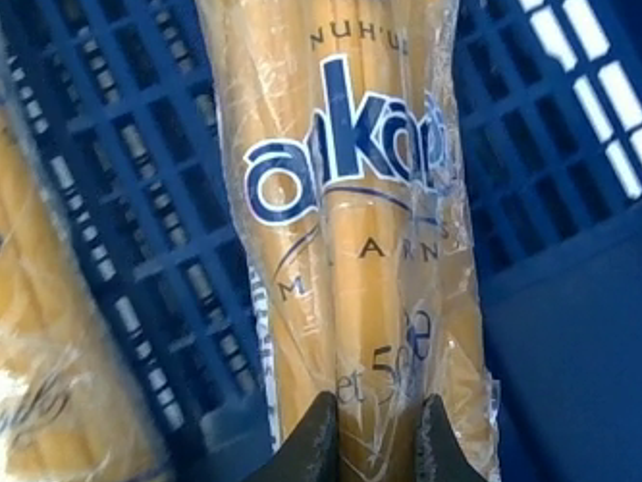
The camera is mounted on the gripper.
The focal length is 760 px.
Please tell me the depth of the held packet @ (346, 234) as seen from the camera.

I'd say 13.3 cm.

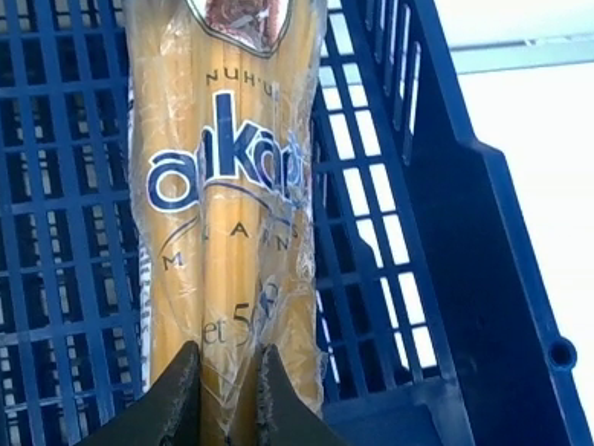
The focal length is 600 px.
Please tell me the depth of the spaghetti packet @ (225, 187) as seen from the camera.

I'd say 14.0 cm.

